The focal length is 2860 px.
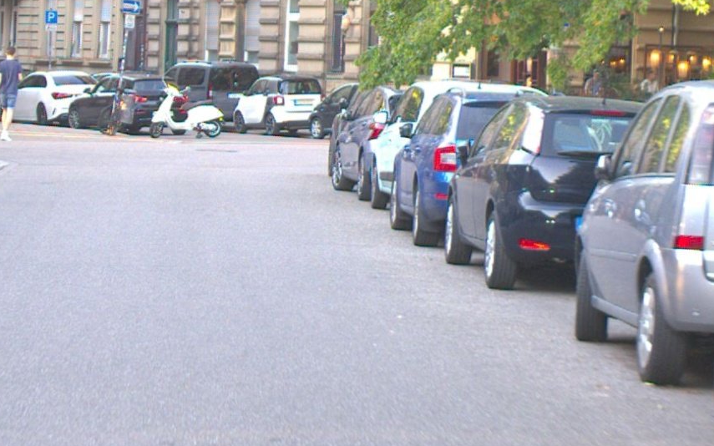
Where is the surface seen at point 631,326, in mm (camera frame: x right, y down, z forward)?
(1662, 625, 17512)

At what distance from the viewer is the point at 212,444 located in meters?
11.7

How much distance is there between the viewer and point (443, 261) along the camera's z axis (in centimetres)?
2451

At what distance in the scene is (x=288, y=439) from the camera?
11.9 meters

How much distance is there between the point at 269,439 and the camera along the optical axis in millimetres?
11916

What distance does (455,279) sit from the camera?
74.3 feet

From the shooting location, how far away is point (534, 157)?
2163 cm

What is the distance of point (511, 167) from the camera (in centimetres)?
2230

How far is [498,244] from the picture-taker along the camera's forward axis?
79.8 ft

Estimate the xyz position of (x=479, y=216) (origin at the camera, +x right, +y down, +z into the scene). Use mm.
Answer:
(1044, -54, 24557)

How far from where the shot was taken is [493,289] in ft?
72.0
